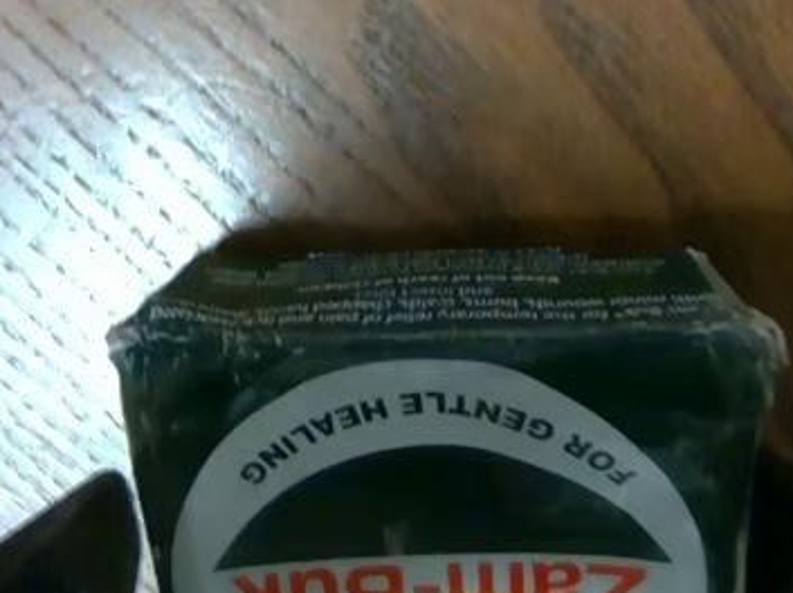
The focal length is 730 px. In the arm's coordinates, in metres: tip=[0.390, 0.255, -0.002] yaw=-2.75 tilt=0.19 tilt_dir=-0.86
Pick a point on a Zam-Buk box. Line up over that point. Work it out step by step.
Zam-Buk box: at (448, 461)
Where the gripper would land: (405, 522)
Offset right in the picture ≈ 0.006 m
Offset up in the picture ≈ 0.019 m
Picture right, in the arm's axes = (cos(yaw), sin(yaw)) = (cos(-2.75), sin(-2.75)) = (-0.924, -0.382)
Picture up, in the arm's axes = (-sin(yaw), cos(yaw)) = (0.382, -0.924)
Move = offset right × picture right + offset up × picture up = 0.006 × (-0.924, -0.382) + 0.019 × (0.382, -0.924) = (0.002, -0.020) m
Goal = tip + move = (0.390, 0.255) + (0.002, -0.020) = (0.392, 0.235) m
Distance to move = √(0.002² + (-0.020)²) = 0.02010 m
Lined up to begin with (within 0.02 m)? 0.02010 ≥ 0.02, so no
